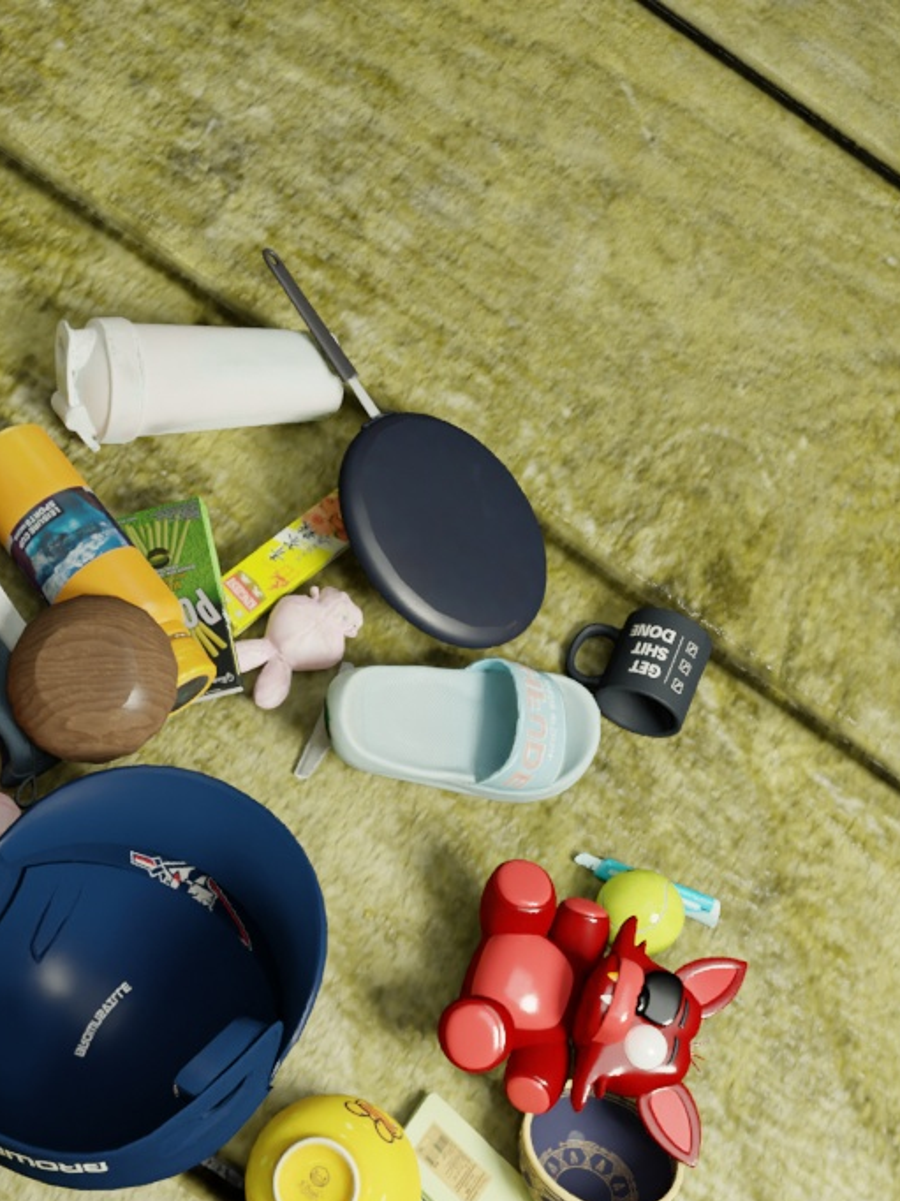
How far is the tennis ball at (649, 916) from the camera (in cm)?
120.7
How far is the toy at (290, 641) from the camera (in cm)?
121.8
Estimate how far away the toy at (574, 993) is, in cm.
112.9
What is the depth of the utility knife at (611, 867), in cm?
124.5
